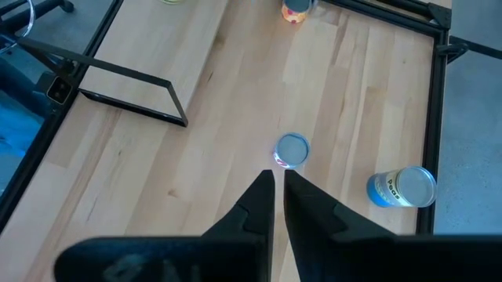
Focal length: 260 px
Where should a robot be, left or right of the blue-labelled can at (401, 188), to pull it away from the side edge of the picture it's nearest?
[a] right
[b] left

[b]

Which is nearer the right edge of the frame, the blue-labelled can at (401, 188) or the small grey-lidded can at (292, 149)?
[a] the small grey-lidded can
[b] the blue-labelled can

[b]

